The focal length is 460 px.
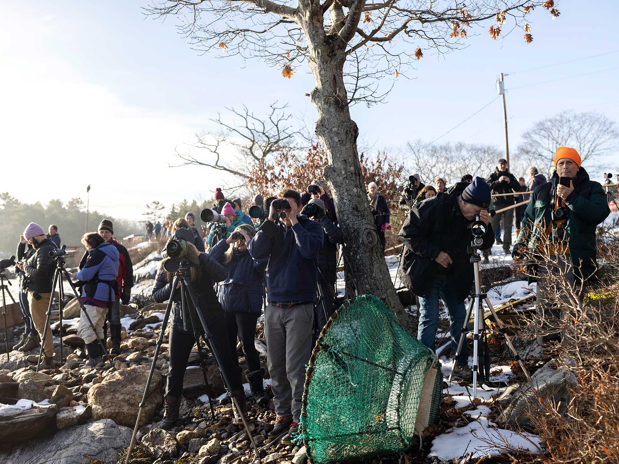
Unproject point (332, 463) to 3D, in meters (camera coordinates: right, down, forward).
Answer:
(0.16, 1.54, 3.02)

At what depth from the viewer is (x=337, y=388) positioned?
3125 millimetres

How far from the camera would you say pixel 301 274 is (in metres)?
3.98

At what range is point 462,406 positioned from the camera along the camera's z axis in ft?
11.6

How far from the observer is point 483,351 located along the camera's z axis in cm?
380

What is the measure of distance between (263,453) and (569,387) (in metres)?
2.38

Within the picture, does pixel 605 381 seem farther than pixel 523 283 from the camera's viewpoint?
No

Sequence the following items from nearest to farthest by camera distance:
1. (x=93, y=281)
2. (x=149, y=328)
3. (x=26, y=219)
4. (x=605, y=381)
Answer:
(x=605, y=381) < (x=93, y=281) < (x=149, y=328) < (x=26, y=219)

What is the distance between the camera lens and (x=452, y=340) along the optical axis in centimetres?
425

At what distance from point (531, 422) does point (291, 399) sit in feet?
6.68

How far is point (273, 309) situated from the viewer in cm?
397

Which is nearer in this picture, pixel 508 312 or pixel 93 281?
pixel 508 312

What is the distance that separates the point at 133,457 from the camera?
13.6 feet

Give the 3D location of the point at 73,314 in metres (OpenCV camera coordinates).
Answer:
(-5.29, 1.85, 10.20)

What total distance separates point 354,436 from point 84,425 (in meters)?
3.31

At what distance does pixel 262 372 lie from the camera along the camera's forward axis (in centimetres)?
504

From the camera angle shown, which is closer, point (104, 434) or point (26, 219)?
point (104, 434)

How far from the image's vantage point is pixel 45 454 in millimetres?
4488

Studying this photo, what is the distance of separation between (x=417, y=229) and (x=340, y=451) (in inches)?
78.4

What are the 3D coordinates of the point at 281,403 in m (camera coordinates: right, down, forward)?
(-0.25, 1.53, 4.04)

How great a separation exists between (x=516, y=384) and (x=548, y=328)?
2.18 feet

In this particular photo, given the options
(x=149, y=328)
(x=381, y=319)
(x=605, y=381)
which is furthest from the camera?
(x=149, y=328)

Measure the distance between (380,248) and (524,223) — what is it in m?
1.51
